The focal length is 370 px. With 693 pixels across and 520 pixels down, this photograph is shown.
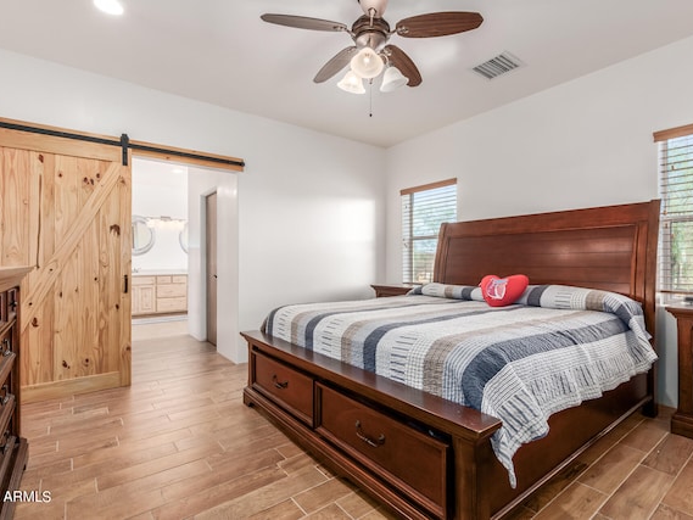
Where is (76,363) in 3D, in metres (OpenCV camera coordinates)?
(-2.34, 0.90, 3.30)

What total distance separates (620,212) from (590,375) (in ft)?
5.76

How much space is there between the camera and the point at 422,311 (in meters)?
2.65

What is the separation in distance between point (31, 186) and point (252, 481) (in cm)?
296

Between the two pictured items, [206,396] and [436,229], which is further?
[436,229]

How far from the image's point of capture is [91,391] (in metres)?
3.32

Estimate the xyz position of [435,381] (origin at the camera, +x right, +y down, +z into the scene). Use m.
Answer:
(0.39, 0.53, 1.62)

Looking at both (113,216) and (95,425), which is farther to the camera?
(113,216)

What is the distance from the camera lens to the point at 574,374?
178 centimetres

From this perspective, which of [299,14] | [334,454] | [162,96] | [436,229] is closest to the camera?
[334,454]

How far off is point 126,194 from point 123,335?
130cm

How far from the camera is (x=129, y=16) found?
2579mm

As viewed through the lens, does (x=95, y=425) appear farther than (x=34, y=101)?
No

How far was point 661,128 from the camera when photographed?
285 cm

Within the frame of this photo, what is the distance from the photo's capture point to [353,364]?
81.3 inches

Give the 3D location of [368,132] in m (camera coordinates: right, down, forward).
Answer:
(0.29, -1.65, 4.82)

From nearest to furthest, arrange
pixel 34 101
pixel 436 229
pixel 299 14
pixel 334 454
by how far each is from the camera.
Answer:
1. pixel 334 454
2. pixel 299 14
3. pixel 34 101
4. pixel 436 229

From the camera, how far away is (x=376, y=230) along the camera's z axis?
5.40m

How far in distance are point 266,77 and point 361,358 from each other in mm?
2705

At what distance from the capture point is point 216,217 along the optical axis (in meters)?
4.91

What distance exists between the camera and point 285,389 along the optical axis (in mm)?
2483

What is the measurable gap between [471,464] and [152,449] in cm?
191

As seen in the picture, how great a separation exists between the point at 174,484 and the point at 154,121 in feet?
10.5
